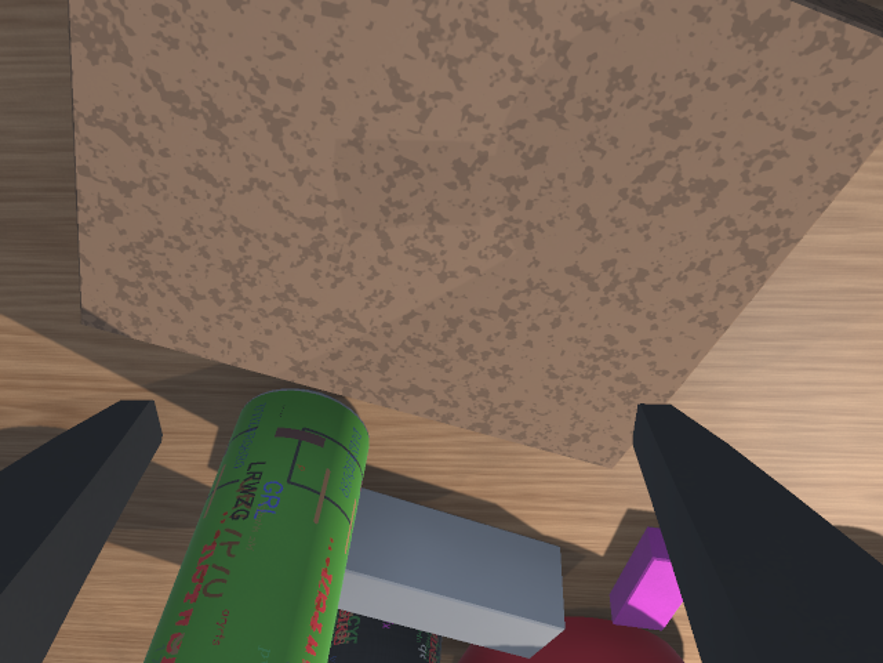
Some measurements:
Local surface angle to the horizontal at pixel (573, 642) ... 63°
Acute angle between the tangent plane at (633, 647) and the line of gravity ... 27°
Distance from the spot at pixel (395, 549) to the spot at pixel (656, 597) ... 12.5 centimeters
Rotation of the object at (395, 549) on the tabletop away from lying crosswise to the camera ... 22°
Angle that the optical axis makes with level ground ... 48°
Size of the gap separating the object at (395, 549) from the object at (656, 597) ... 3.4 centimeters
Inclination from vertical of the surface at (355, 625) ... 0°
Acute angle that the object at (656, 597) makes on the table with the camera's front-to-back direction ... 2°
